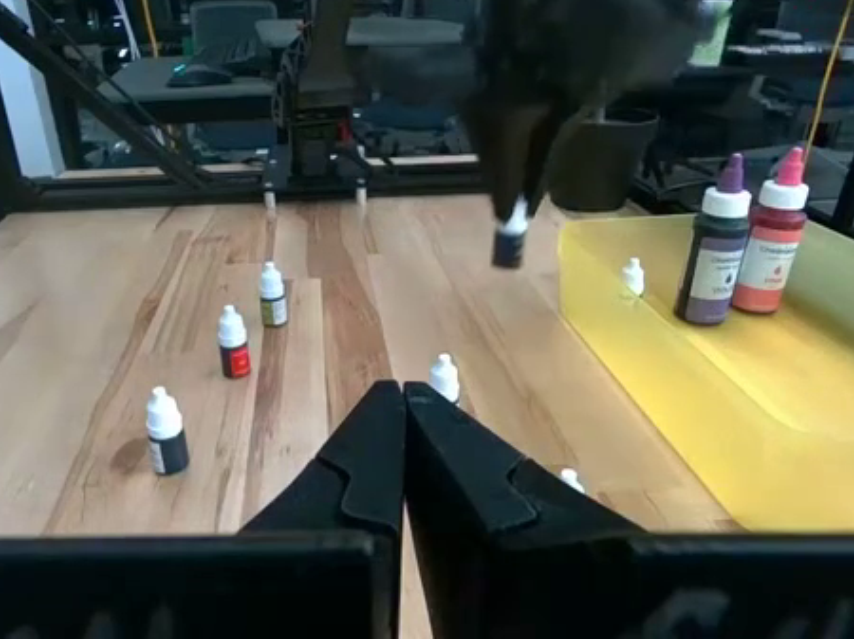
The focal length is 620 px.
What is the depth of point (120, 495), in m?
0.31
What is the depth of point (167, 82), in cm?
110.1
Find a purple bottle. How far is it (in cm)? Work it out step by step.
Location: (720, 224)
Opposite edges: (697, 322), (739, 155)
Apparent size = sqrt((739 - 697)^2 + (322 - 155)^2) = 172 px
Physical size ≈ 12.0 cm
Distance from the camera = focal length * physical size / apparent size = 620 * 12.0 / 172 = 43.3 cm
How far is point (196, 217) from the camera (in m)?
0.70
